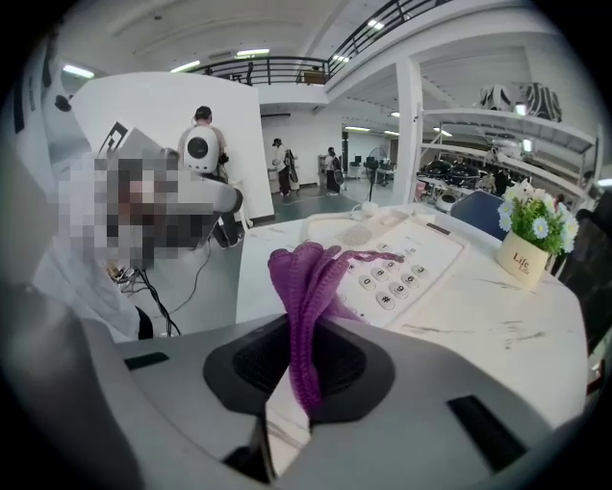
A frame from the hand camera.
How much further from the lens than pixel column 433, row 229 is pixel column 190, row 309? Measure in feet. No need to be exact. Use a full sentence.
The additional distance from the camera to pixel column 190, row 309, beyond pixel column 433, row 229, is 3 ft.
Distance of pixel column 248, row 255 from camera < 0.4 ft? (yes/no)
No
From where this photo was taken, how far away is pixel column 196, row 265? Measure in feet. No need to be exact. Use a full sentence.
Pixel column 196, row 265 has a depth from the camera of 5 ft.
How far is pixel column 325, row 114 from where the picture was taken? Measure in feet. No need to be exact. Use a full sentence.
Pixel column 325, row 114 lies at roughly 13 ft from the camera.
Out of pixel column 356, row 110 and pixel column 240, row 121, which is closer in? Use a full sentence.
Out of pixel column 356, row 110 and pixel column 240, row 121, closest to the camera is pixel column 240, row 121.
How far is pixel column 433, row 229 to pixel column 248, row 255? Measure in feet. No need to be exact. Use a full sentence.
The segment joining pixel column 433, row 229 and pixel column 248, row 255 has a length of 1 ft.
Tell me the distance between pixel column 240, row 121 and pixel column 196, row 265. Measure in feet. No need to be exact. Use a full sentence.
A straight line from pixel column 240, row 121 to pixel column 196, row 265 would be 7 ft long.
